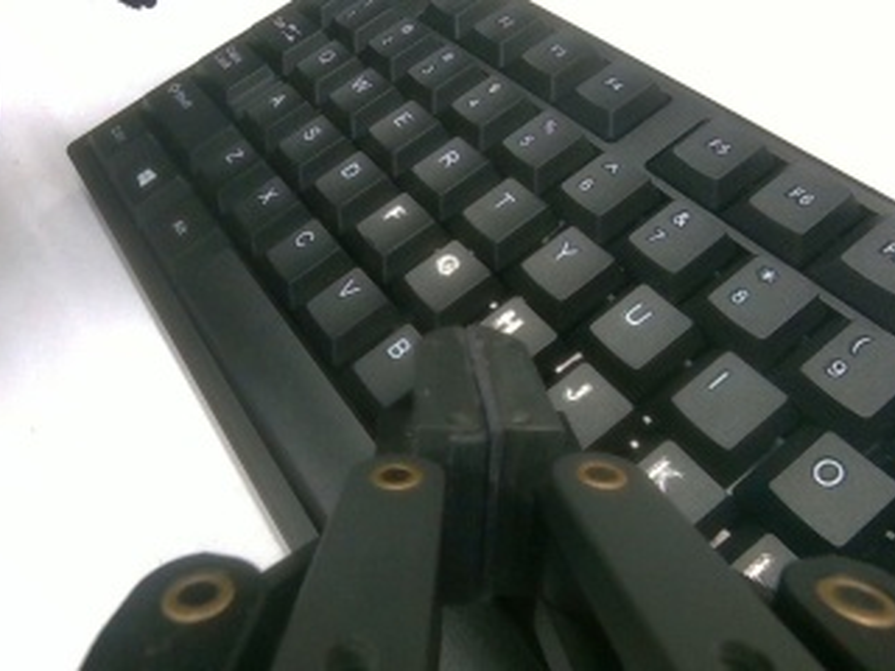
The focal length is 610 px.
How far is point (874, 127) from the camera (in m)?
0.148
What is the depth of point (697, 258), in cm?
11.3
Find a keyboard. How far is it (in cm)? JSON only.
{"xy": [412, 169], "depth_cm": 13.9}
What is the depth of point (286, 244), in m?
0.137
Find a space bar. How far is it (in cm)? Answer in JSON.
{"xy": [317, 440], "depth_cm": 11.4}
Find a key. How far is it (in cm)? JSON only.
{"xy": [644, 336], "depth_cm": 10.8}
